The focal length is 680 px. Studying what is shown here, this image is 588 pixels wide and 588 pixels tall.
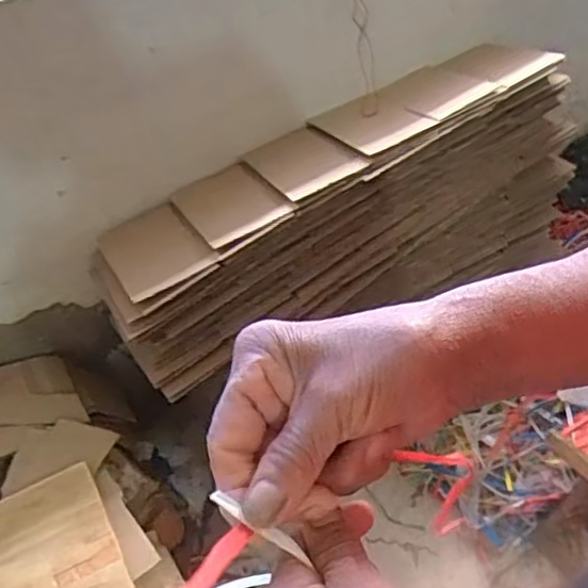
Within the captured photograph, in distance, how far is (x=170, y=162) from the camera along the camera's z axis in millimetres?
1030

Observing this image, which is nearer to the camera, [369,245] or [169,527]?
[369,245]

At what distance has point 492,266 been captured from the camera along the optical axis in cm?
126.0

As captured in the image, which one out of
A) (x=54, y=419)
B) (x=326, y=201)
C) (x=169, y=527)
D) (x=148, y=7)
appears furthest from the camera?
(x=169, y=527)

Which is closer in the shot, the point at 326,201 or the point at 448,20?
the point at 326,201

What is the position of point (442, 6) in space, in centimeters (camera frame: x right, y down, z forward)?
(23.8, -44.2, 109.2)

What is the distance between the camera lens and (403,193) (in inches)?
40.06

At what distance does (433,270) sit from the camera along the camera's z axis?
1.160m

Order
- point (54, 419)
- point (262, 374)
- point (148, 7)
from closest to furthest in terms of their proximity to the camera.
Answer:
point (262, 374) < point (148, 7) < point (54, 419)

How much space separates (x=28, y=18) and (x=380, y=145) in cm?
43.9

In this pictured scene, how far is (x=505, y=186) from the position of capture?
1.144m

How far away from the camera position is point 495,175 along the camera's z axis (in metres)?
1.114

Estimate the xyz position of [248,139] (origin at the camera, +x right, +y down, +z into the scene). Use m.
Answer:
(-0.061, -0.228, 1.077)

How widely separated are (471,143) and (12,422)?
79.1 centimetres

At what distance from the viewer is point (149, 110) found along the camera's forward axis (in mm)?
950

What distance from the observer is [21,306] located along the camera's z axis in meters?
1.063

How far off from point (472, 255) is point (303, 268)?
1.235 ft

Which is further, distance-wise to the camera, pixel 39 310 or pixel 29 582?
pixel 39 310

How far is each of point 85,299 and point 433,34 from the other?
69.2 cm

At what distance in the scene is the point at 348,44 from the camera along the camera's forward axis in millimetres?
1044

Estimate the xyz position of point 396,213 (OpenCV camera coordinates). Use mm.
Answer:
(160, -118, 1030)

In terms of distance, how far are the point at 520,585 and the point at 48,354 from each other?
91.3 centimetres

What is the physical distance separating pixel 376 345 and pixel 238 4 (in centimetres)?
77.1
